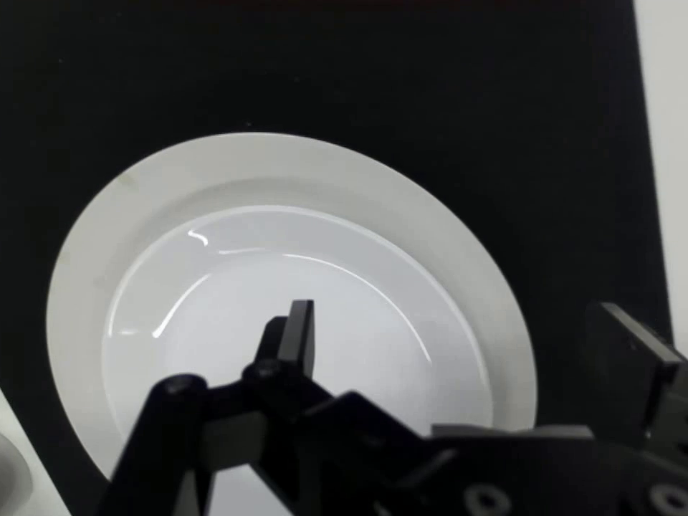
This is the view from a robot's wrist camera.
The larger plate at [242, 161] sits 214 mm from the camera.
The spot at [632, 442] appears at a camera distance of 258 mm.
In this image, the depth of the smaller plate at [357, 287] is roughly 238 mm.
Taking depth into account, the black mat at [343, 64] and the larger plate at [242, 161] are 57 mm apart.
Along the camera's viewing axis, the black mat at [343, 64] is 215 mm out.
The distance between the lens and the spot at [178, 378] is 109 mm.
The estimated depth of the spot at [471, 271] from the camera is 216 mm.
